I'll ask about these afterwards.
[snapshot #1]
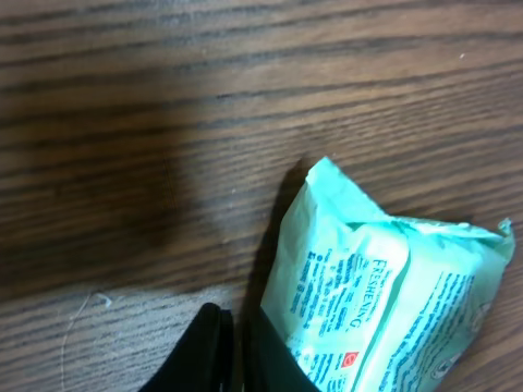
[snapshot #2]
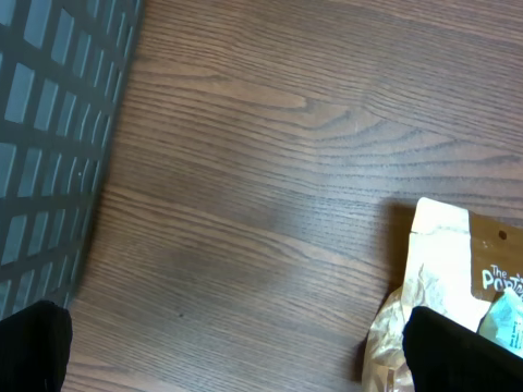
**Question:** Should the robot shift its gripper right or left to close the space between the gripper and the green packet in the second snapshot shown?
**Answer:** right

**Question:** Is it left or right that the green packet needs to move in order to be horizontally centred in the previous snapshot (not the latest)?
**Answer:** left

